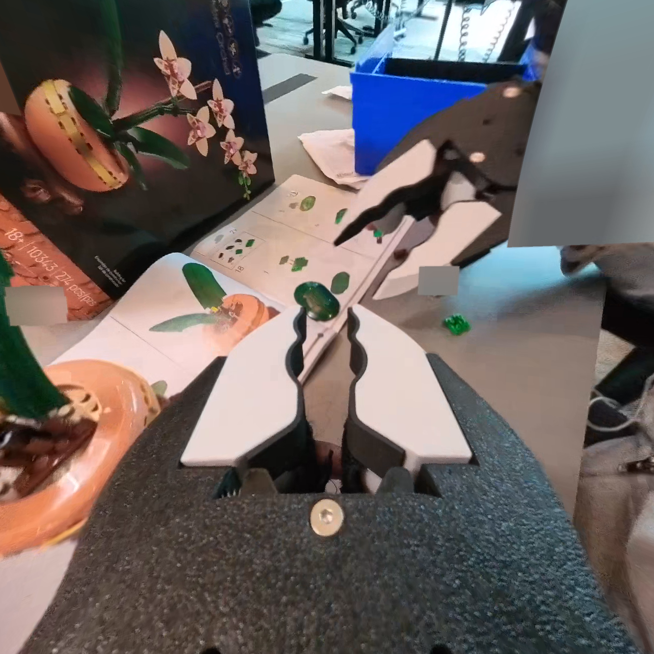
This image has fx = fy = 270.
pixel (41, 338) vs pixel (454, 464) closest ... pixel (454, 464)
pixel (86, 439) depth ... 12cm
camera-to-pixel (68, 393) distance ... 13cm
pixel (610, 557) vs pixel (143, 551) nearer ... pixel (143, 551)
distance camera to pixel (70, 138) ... 18cm
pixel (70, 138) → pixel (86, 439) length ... 19cm
